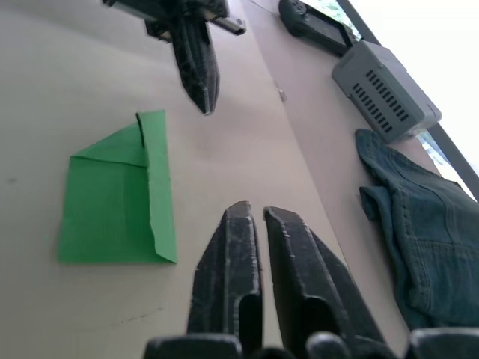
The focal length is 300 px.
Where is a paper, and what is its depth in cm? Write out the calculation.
Location: (112, 202)
Edge pixels: (65, 191), (170, 186)
Apparent size = √((170 - 65)² + (191 - 186)²) = 105 px
Real size ≈ 7.0 cm
Depth = focal length × real size / apparent size = 300 × 7.0 / 105 = 20.0 cm
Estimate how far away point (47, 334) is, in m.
0.143
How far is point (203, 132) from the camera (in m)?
0.279
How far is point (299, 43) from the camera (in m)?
0.552
